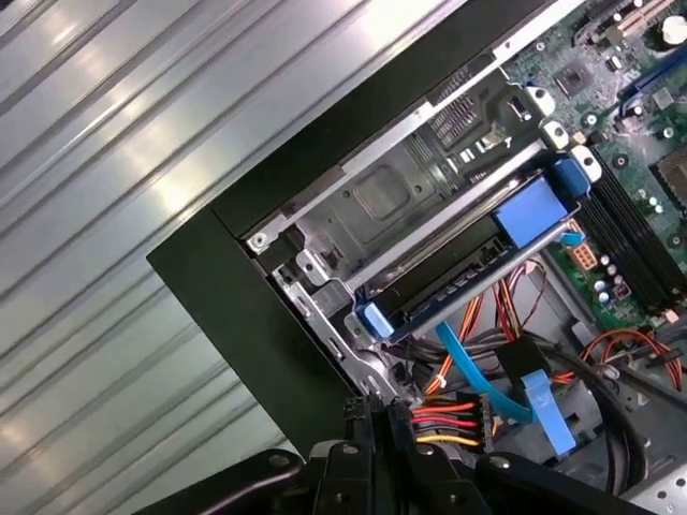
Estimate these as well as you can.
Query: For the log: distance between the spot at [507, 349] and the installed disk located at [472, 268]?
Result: 0.051 m
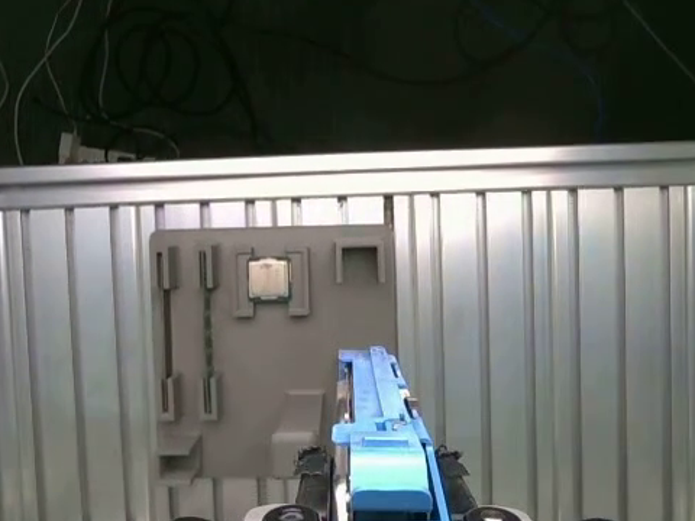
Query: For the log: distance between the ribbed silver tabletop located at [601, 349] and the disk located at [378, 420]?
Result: 0.405 m
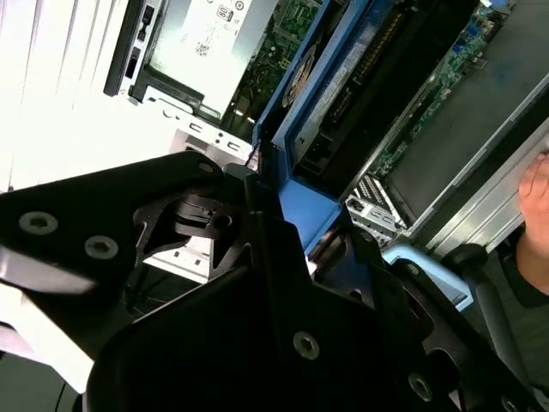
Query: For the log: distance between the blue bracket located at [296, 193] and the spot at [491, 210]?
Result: 0.562 m
